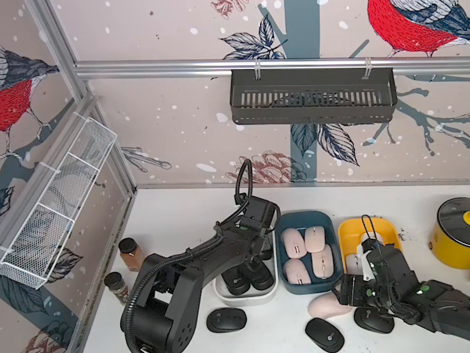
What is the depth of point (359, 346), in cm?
89.1
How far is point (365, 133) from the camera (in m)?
1.140
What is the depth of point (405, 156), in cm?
120.5
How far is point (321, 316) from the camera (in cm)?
92.7
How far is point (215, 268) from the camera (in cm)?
62.5
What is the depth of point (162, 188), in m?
1.266
